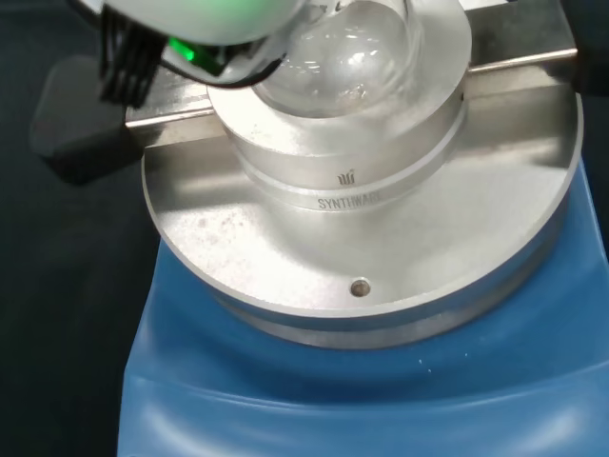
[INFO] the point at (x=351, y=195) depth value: 16.9 cm
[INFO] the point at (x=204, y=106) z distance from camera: 17.9 cm
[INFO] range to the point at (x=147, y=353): 19.7 cm
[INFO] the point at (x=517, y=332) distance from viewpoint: 18.0 cm
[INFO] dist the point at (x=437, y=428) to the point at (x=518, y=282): 5.1 cm
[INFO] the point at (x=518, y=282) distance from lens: 17.9 cm
